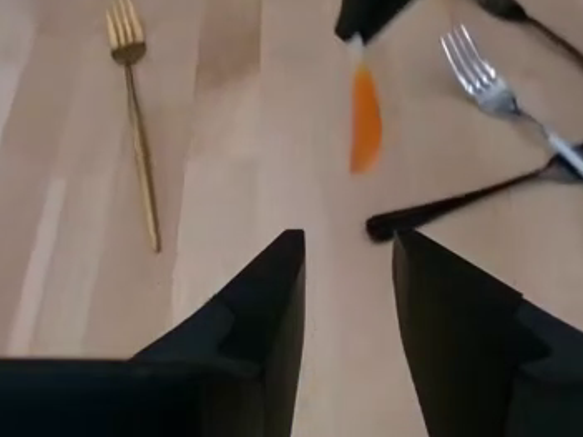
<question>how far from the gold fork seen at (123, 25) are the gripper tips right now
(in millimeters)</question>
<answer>373</answer>
